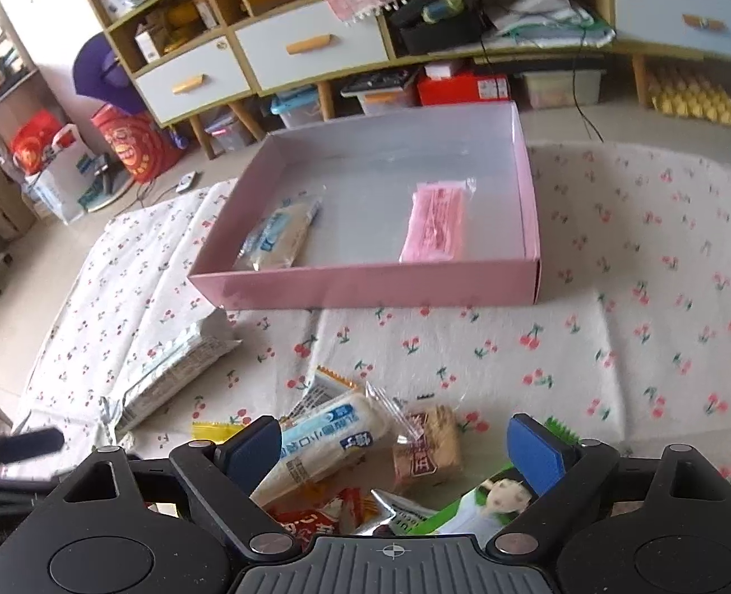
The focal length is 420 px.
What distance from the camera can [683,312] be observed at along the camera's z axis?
21.4cm

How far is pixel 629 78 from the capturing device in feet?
2.84

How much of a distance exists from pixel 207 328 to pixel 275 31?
895 mm

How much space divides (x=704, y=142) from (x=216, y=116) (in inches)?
54.05

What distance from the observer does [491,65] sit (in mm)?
847

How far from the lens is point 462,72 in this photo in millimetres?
907

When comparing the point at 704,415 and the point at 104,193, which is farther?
the point at 104,193

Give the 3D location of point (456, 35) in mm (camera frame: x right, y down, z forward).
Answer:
(193, -594, 795)

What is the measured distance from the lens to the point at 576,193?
0.30 m

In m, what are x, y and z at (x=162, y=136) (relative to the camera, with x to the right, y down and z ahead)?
(-0.731, -0.579, 1.301)

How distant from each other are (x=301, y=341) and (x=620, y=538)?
25.3 cm

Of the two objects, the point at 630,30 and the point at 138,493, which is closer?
the point at 138,493

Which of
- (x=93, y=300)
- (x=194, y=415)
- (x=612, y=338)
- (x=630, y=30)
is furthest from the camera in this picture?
(x=630, y=30)

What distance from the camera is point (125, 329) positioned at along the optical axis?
14.29 inches

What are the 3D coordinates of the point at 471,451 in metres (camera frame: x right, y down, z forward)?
(0.056, 0.083, 0.210)

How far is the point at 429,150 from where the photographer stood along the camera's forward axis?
1.256 ft

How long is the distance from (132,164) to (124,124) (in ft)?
0.56

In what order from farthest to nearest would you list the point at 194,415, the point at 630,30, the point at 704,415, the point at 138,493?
the point at 630,30, the point at 194,415, the point at 704,415, the point at 138,493

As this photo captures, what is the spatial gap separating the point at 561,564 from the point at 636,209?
31.4cm

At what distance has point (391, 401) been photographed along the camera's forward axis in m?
0.23

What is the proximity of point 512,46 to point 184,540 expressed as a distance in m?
1.00

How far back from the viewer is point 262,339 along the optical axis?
299 mm

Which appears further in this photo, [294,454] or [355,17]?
[355,17]
